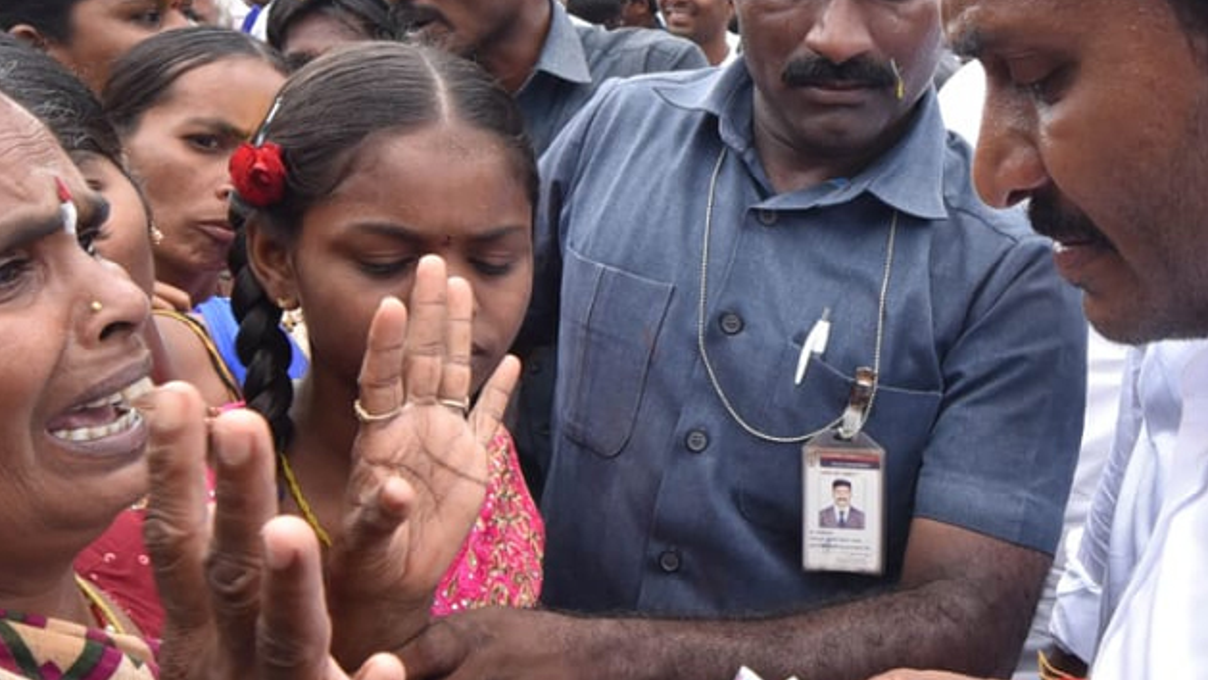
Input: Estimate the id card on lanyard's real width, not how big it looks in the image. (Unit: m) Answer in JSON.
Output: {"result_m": 0.06}
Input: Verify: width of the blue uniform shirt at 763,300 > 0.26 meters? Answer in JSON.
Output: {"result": true}
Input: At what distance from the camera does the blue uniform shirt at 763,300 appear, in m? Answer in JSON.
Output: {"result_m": 1.52}
